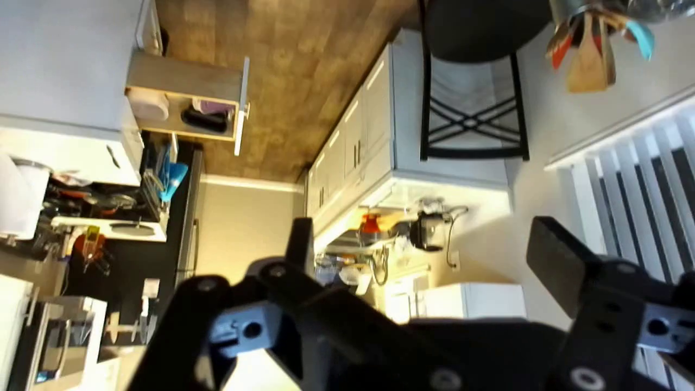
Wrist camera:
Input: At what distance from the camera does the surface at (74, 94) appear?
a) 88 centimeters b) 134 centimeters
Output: b
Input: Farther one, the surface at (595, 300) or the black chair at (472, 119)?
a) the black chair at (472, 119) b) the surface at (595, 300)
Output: a
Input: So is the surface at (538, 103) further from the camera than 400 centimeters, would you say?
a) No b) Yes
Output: a
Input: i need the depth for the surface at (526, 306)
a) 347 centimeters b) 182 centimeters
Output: b
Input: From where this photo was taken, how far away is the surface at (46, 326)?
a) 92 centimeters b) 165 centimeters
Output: b
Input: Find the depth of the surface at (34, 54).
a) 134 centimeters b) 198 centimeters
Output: a
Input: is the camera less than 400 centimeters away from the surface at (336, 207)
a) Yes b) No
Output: a
